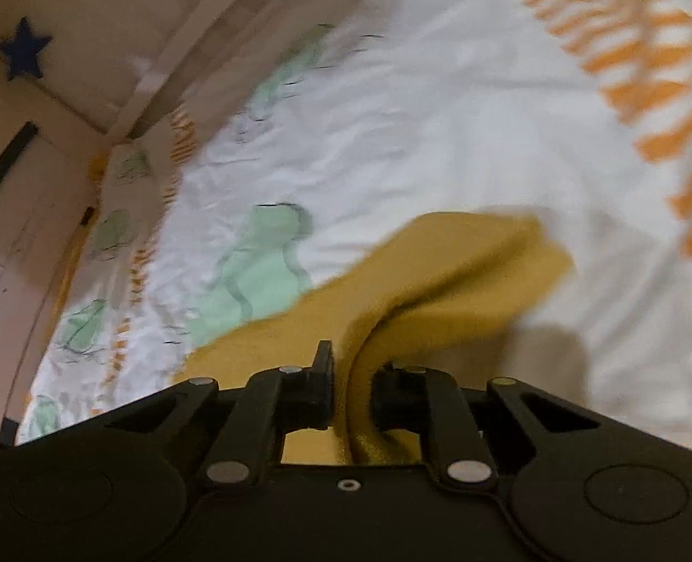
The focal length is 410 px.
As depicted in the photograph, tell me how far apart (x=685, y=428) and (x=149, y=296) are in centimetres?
73.1

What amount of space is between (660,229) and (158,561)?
0.211m

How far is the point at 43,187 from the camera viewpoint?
108.7 cm

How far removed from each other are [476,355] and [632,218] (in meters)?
0.104

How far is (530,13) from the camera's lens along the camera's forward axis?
27.1 centimetres

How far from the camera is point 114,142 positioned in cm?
126.7

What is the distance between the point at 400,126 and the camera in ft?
1.111

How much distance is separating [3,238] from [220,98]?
32.51 inches

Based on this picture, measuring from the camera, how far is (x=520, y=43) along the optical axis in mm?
268

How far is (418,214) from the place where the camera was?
0.275m

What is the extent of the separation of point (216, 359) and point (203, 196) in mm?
417

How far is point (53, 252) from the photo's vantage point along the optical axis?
3.497 ft

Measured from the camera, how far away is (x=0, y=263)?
0.926m

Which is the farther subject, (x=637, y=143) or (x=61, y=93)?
(x=61, y=93)

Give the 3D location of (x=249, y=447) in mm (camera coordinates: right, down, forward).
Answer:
(-17, 29, 66)

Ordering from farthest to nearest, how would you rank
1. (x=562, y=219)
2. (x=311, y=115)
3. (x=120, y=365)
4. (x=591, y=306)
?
1. (x=120, y=365)
2. (x=311, y=115)
3. (x=562, y=219)
4. (x=591, y=306)

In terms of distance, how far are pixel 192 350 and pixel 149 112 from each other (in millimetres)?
1086

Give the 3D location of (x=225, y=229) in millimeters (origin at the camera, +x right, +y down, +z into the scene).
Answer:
(-168, -70, 555)

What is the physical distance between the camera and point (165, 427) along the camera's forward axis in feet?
0.229

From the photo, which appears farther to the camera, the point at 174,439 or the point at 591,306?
the point at 591,306

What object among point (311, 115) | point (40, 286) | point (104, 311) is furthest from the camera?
point (40, 286)

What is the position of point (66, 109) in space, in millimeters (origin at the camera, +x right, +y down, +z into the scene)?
(-1052, -624, 1174)

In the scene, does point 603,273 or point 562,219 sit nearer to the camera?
point 603,273
